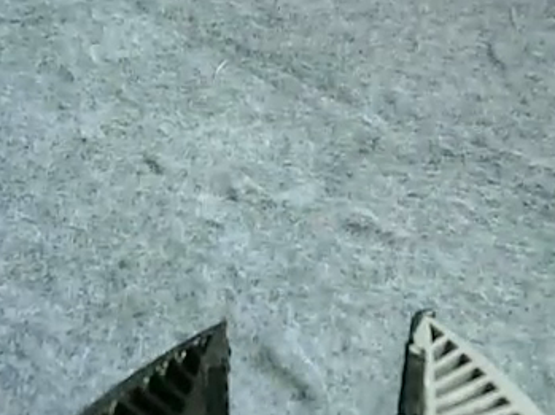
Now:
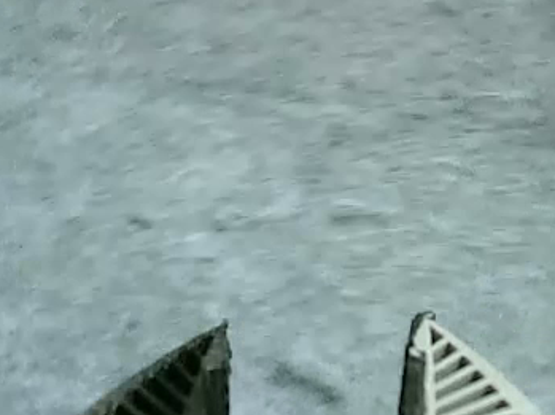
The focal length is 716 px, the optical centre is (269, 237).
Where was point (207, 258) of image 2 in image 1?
[213, 222]
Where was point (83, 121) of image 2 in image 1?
[116, 45]
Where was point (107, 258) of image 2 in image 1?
[110, 191]
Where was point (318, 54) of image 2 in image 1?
[368, 61]
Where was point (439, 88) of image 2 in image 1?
[472, 131]
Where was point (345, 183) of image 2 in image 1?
[365, 193]
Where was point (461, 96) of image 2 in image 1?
[491, 146]
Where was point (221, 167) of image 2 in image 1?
[248, 138]
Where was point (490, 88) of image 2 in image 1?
[520, 148]
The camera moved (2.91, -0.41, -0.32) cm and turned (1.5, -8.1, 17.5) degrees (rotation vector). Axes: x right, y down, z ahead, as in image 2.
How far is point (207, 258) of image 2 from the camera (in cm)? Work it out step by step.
Match in image 1: (213, 222)
Lens distortion: small
With the camera's turn undone = (213, 222) rotated by (-1.5, 8.1, -17.5) degrees = (314, 243)
Parallax in x = 314 - 207 = 107 px
Pixels from centre = 314 - 269 = 45 px
Depth = (focal length * move right - pixels from centre * move ahead) / parallax = (716 * 2.91 - 45 * (-0.32)) / 107 = (2083.56 - (-14.4)) / 107 = 2097.96 / 107 = 19.6 cm
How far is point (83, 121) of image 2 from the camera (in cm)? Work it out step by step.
Match in image 1: (116, 45)
Lens distortion: small
With the camera's turn undone = (116, 45) rotated by (-1.5, 8.1, -17.5) degrees = (173, 107)
Parallax in x = 173 - 83 = 90 px
Pixels from centre = 173 - 269 = -96 px
Depth = (focal length * move right - pixels from centre * move ahead) / parallax = (716 * 2.91 - (-96) * (-0.32)) / 90 = (2083.56 - 30.72) / 90 = 2052.84 / 90 = 22.8 cm
